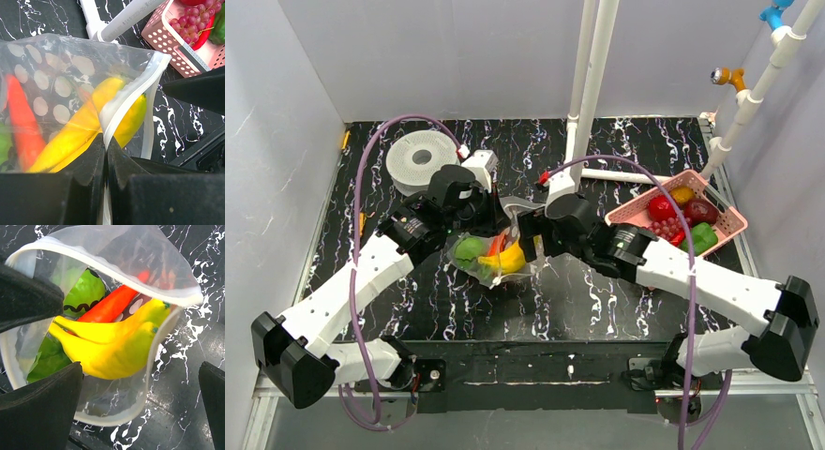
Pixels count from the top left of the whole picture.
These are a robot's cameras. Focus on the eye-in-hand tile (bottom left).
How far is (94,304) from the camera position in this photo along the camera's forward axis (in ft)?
1.024

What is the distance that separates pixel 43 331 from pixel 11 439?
0.095 metres

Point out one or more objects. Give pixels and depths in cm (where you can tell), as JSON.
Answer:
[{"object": "yellow banana", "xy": [108, 346]}, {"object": "orange-red carrot", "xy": [110, 304], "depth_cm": 28.9}, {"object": "green vegetable", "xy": [84, 293], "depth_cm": 29.8}]

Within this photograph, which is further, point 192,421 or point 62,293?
point 192,421

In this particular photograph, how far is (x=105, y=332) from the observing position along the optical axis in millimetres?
232

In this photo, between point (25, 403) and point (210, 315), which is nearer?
point (25, 403)

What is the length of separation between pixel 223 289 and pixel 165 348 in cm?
13.4

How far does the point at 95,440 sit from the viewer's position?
1.148 feet

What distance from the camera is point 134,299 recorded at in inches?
12.87

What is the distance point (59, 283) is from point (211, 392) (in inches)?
4.44

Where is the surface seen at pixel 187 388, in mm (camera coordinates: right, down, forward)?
(120, 82, 310)

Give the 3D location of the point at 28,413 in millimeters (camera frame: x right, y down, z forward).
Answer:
(-32, 30, 84)

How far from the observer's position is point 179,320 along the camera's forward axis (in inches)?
12.71

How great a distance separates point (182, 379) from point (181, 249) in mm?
218

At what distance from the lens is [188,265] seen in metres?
0.320

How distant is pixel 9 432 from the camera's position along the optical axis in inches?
2.87

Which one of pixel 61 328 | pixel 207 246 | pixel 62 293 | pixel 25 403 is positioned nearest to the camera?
pixel 25 403

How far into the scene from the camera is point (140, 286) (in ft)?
0.337
